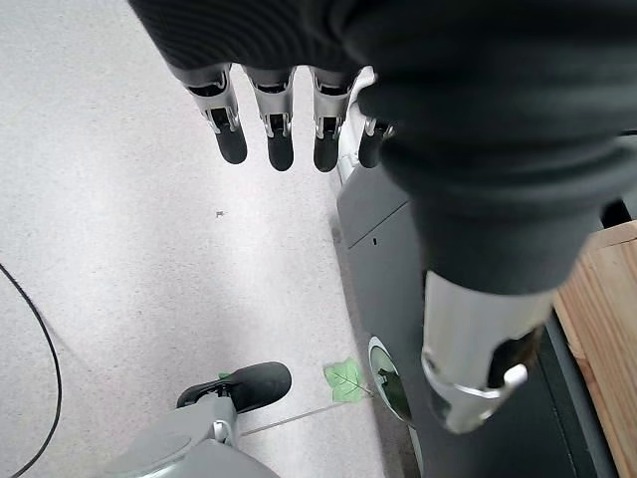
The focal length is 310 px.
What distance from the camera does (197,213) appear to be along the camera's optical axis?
63.9cm

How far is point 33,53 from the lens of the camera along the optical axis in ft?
2.203

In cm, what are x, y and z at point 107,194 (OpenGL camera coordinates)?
(-42.8, 12.2, -61.6)

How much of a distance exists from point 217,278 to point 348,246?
0.265m

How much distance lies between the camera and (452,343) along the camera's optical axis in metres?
0.086

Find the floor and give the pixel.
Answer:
[119, 278]

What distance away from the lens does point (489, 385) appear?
0.302 ft

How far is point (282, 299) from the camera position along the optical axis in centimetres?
62.2

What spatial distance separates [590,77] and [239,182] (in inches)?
27.03

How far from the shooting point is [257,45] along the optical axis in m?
0.073

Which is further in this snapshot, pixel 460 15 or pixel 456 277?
pixel 456 277

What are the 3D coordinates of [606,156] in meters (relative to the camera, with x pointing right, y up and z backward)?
(0.045, 0.016, -0.050)

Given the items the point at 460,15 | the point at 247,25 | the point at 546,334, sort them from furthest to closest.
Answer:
the point at 546,334
the point at 247,25
the point at 460,15

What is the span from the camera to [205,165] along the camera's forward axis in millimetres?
672

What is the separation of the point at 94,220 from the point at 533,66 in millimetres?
729

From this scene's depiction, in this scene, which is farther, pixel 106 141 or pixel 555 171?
pixel 106 141

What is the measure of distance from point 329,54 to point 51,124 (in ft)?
2.699

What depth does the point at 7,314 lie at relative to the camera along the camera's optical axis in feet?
1.736
